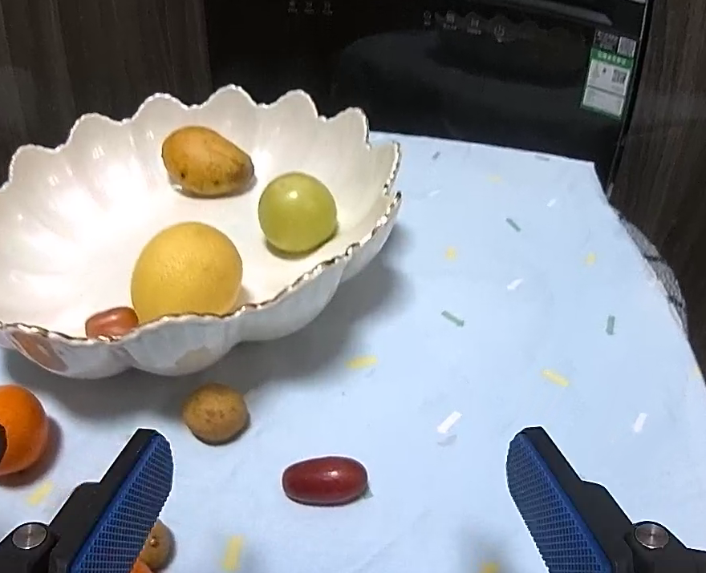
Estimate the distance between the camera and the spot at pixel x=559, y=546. 3.2 inches
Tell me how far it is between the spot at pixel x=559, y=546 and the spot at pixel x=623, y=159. 18.3 inches
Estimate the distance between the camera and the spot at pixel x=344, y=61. 22.3 inches
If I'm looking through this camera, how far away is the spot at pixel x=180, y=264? 8.6 inches
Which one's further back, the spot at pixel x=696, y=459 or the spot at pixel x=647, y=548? The spot at pixel x=696, y=459
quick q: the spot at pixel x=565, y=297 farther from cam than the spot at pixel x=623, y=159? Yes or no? No
